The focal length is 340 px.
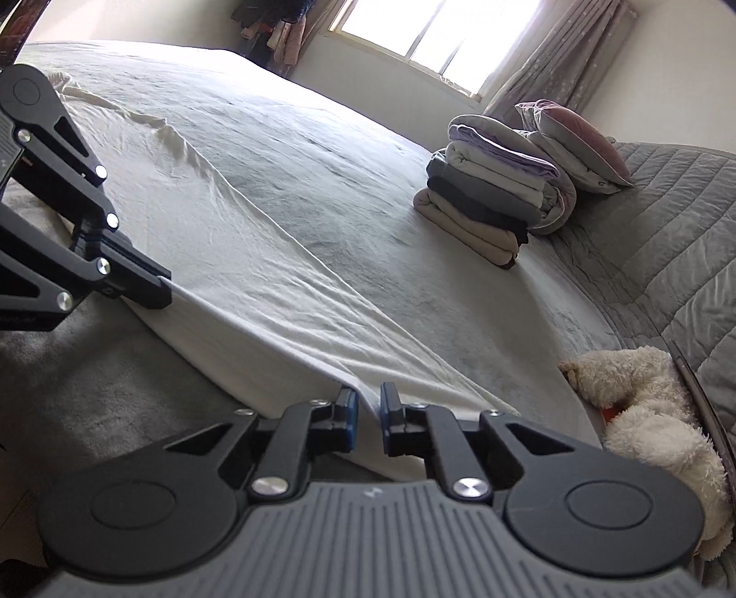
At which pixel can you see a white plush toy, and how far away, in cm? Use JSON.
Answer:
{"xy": [644, 400], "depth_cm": 29.2}

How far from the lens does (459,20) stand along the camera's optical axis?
201.8cm

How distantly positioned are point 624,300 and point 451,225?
1.610 feet

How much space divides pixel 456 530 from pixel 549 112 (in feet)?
4.00

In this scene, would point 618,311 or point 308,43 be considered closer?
point 618,311

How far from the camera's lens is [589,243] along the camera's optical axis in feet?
3.07

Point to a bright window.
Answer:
[437,32]

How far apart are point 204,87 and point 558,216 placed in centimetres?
111.9

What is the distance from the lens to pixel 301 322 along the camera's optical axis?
199 millimetres

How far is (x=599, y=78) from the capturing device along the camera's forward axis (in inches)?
70.02

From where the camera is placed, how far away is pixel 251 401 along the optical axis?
0.458ft

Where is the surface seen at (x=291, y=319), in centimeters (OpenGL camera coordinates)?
(-4.6, -0.9, -19.7)

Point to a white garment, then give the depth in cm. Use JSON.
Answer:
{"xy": [258, 275], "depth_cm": 21.3}

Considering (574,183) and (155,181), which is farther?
(574,183)

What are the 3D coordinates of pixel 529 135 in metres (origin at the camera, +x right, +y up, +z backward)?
(0.557, 0.596, -0.999)

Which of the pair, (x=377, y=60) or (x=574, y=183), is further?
(x=377, y=60)

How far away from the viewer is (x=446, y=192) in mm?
527

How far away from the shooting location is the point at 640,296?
1.991ft

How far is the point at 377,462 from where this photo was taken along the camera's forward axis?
134 millimetres

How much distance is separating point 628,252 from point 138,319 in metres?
1.01
